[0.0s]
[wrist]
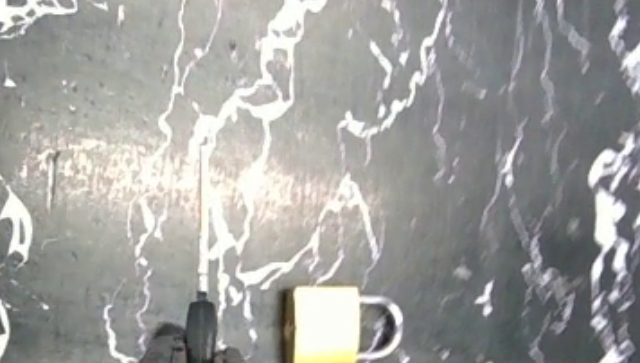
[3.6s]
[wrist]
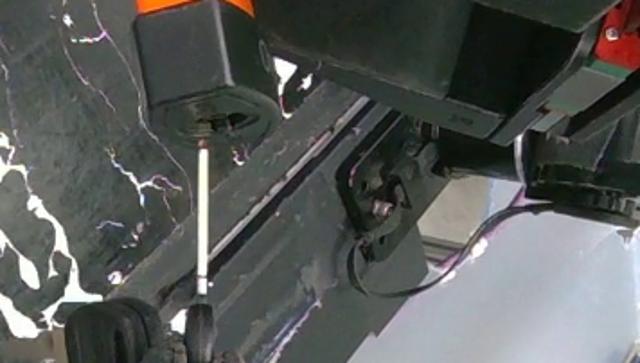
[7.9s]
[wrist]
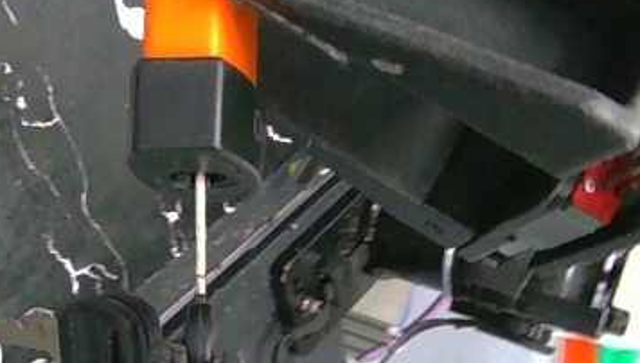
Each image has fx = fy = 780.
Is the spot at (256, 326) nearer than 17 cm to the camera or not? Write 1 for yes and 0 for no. 0
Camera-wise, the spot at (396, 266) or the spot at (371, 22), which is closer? the spot at (371, 22)
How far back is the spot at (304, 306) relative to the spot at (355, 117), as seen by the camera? 26.5 cm
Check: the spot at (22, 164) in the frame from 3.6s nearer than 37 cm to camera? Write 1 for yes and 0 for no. 1
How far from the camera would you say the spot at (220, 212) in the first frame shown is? 34.1 cm
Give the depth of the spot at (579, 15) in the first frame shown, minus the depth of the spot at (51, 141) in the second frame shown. 14.7 cm
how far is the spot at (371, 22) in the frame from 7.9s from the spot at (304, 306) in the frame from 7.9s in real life 33.1 cm
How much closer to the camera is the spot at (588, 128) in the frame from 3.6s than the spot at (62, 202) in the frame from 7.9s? 12.3 cm
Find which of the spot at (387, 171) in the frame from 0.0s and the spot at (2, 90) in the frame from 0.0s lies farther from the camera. the spot at (387, 171) in the frame from 0.0s
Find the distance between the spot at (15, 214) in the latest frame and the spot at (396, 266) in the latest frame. 25.3 cm
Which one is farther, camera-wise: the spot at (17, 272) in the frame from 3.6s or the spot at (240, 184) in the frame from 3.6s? the spot at (240, 184) in the frame from 3.6s
